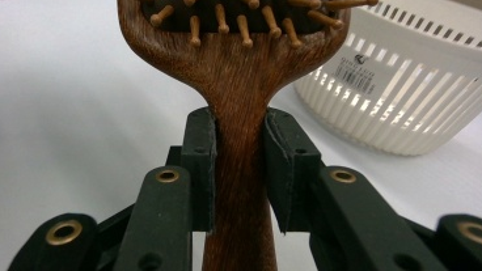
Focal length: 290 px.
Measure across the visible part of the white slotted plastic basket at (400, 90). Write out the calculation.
Actual span ≈ 14.7 cm
Edges: (357, 140), (453, 2)
Span in the image = √((453 − 357)² + (140 − 2)²) = 168 px
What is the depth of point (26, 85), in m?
0.238
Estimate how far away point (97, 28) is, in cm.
33.0
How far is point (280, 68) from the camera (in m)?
0.088
